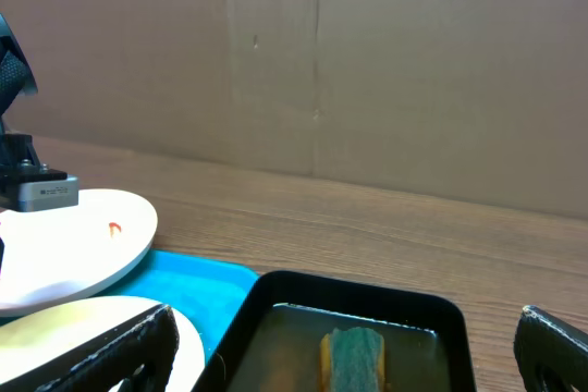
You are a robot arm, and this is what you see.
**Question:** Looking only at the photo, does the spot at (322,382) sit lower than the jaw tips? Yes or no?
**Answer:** Yes.

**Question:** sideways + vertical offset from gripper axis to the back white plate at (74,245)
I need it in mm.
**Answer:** The gripper should go 309 mm to the left and 147 mm down.

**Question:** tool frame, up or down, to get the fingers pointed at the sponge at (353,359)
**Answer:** To aim directly at the sponge at (353,359), the end effector must shift, in its own frame, down.

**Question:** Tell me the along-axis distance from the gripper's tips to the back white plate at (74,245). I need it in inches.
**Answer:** About 10.4 in, forward only.

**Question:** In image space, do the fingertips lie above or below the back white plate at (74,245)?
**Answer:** The fingertips appear below the back white plate at (74,245) in the frame.

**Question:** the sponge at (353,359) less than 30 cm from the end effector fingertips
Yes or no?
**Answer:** Yes.

